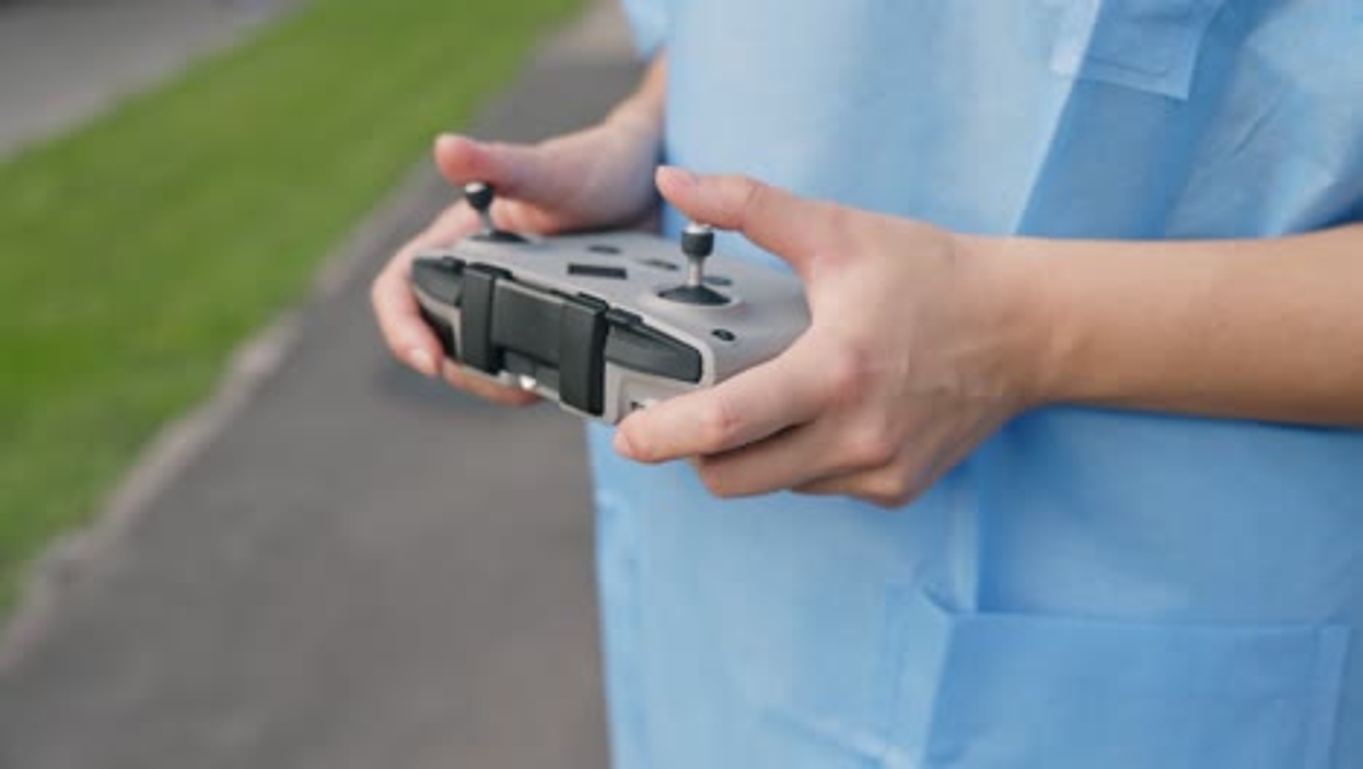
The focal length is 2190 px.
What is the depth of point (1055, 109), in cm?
70.3
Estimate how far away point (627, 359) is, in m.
0.707
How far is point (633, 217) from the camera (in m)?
0.907
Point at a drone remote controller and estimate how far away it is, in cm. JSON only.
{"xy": [604, 313], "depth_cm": 71.6}
